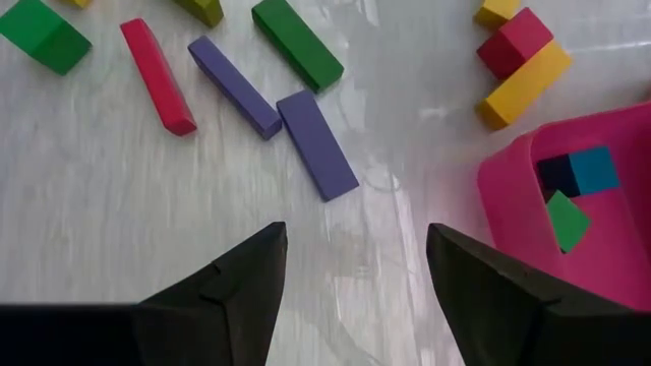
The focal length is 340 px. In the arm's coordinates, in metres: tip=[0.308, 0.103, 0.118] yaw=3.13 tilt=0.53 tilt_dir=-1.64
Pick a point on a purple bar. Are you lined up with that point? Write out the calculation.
Purple bar: pixel (317, 146)
Going straight down, the gripper lands at: (334, 240)
Gap right in the picture: about -0.013 m
Gap up in the picture: about 0.062 m
Picture right, in the arm's axes = (cos(yaw), sin(yaw)) = (cos(3.13), sin(3.13)) = (-1.000, 0.012)
Picture up, in the arm's axes = (-sin(yaw), cos(yaw)) = (-0.012, -1.000)
Move = gap right * picture right + gap up * picture up = -0.013 * (-1.000, 0.012) + 0.062 * (-0.012, -1.000) = (0.012, -0.062) m
New position = tip + move = (0.308, 0.103) + (0.012, -0.062) = (0.320, 0.041) m
Distance to move = sqrt(0.012^2 + (-0.062)^2) = 0.063 m
Lined up (within 0.02 m)? 0.063 >= 0.02, so no
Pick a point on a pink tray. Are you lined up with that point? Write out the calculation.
Pink tray: pixel (606, 264)
Going straight down, the gripper lands at: (334, 240)
Gap right in the picture: about 0.200 m
Gap up in the picture: about -0.017 m
Picture right, in the arm's axes = (cos(yaw), sin(yaw)) = (cos(3.13), sin(3.13)) = (-1.000, 0.012)
Picture up, in the arm's axes = (-sin(yaw), cos(yaw)) = (-0.012, -1.000)
Move = gap right * picture right + gap up * picture up = 0.200 * (-1.000, 0.012) + (-0.017) * (-0.012, -1.000) = (-0.200, 0.019) m
New position = tip + move = (0.308, 0.103) + (-0.200, 0.019) = (0.108, 0.122) m
Distance to move = sqrt((-0.200)^2 + 0.019^2) = 0.201 m
Lined up (within 0.02 m)? 0.201 >= 0.02, so no
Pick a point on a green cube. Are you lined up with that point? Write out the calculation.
Green cube: pixel (35, 28)
Going straight down, the gripper lands at: (334, 240)
Gap right in the picture: about -0.189 m
Gap up in the picture: about 0.129 m
Picture right, in the arm's axes = (cos(yaw), sin(yaw)) = (cos(3.13), sin(3.13)) = (-1.000, 0.012)
Picture up, in the arm's axes = (-sin(yaw), cos(yaw)) = (-0.012, -1.000)
Move = gap right * picture right + gap up * picture up = -0.189 * (-1.000, 0.012) + 0.129 * (-0.012, -1.000) = (0.187, -0.131) m
New position = tip + move = (0.308, 0.103) + (0.187, -0.131) = (0.495, -0.028) m
Distance to move = sqrt(0.187^2 + (-0.131)^2) = 0.228 m
Lined up (within 0.02 m)? 0.228 >= 0.02, so no
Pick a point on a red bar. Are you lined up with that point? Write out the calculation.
Red bar: pixel (175, 113)
Going straight down, the gripper lands at: (334, 240)
Gap right in the picture: about -0.102 m
Gap up in the picture: about 0.078 m
Picture right, in the arm's axes = (cos(yaw), sin(yaw)) = (cos(3.13), sin(3.13)) = (-1.000, 0.012)
Picture up, in the arm's axes = (-sin(yaw), cos(yaw)) = (-0.012, -1.000)
Move = gap right * picture right + gap up * picture up = -0.102 * (-1.000, 0.012) + 0.078 * (-0.012, -1.000) = (0.101, -0.079) m
New position = tip + move = (0.308, 0.103) + (0.101, -0.079) = (0.409, 0.024) m
Distance to move = sqrt(0.101^2 + (-0.079)^2) = 0.128 m
Lined up (within 0.02 m)? 0.128 >= 0.02, so no
